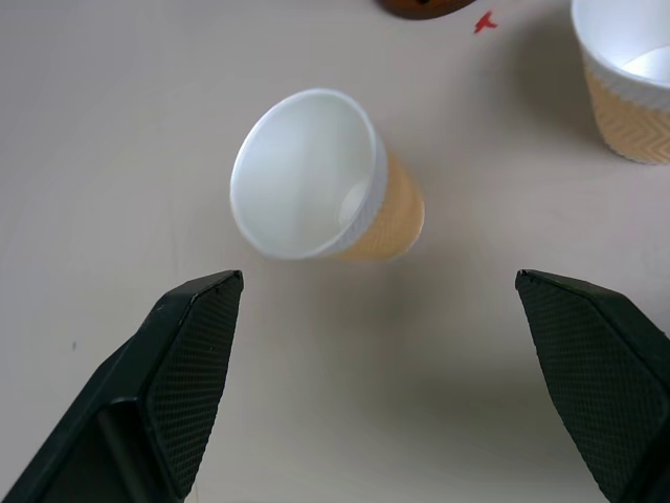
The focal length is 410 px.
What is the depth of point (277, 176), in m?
0.20
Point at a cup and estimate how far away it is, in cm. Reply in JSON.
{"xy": [319, 189], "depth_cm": 21.2}
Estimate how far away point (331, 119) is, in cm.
18.1
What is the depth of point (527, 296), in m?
0.10
